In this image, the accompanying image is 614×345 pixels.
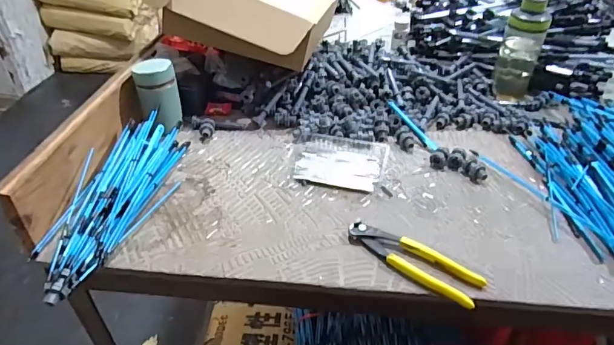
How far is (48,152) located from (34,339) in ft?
3.34

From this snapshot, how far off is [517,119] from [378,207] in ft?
1.06

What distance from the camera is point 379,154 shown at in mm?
676

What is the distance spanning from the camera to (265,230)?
559 millimetres

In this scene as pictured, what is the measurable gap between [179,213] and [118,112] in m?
0.22

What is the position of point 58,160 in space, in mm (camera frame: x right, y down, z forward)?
(-316, -16, 547)

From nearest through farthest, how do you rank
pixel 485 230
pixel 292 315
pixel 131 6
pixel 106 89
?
pixel 485 230, pixel 106 89, pixel 292 315, pixel 131 6

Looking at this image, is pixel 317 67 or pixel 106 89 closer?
pixel 106 89

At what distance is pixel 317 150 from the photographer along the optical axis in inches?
27.04

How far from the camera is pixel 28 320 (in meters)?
1.29

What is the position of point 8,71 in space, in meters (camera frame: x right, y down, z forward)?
(-1.470, -0.500, 2.123)

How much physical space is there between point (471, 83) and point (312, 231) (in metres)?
0.46

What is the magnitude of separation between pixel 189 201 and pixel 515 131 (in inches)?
21.42

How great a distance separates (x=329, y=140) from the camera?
2.308ft

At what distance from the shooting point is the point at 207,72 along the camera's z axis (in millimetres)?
773

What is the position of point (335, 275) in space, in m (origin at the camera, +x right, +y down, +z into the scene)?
(0.034, 0.120, 0.503)

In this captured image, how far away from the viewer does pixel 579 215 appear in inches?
22.42

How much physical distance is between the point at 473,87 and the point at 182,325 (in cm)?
100.1

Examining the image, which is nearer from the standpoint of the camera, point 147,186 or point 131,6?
point 147,186

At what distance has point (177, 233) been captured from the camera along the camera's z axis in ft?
1.81

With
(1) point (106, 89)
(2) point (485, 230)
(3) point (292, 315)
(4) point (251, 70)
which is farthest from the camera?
(3) point (292, 315)

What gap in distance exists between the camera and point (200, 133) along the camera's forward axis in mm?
722

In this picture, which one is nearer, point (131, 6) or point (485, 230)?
point (485, 230)
